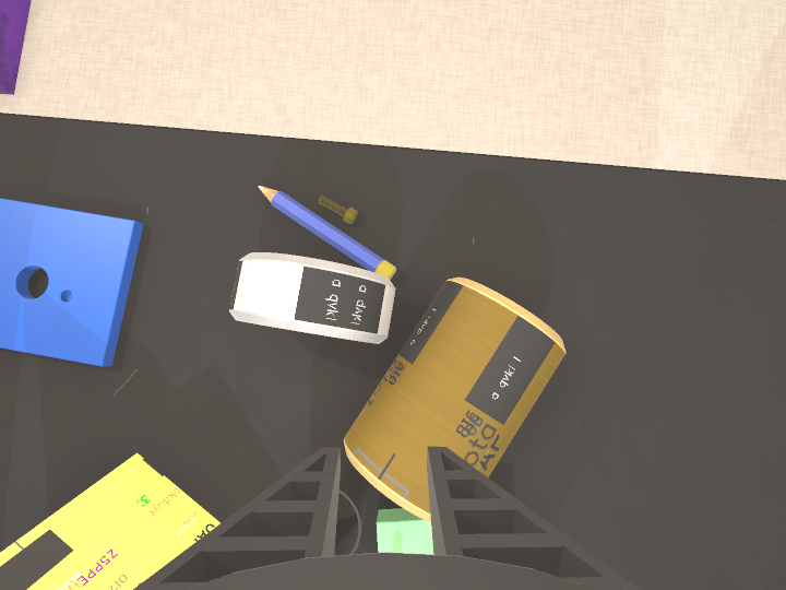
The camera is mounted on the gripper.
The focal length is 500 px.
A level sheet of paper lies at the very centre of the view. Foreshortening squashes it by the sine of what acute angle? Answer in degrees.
84 deg.
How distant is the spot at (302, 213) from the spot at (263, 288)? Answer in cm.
9.0 centimeters.
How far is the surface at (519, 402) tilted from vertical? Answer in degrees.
47 deg.
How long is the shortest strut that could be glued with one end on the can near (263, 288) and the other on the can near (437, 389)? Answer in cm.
1.0 centimeters.
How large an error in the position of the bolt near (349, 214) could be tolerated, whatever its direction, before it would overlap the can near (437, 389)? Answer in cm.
7.4 centimeters.
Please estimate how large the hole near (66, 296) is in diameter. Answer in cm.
0.8 centimeters.
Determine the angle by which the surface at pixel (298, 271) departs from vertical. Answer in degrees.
89 deg.
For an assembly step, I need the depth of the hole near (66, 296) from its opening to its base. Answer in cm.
0.4 centimeters.
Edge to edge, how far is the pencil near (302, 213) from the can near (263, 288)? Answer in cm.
0.9 centimeters.
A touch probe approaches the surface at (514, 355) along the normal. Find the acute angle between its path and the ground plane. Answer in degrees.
75 deg.
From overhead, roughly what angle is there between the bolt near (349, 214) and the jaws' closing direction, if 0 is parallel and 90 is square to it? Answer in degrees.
30 deg.
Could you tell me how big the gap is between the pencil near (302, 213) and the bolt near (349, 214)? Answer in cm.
0.6 centimeters.
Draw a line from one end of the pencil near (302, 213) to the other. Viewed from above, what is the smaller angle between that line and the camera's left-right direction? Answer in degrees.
34 deg.
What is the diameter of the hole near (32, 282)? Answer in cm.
2.1 centimeters.
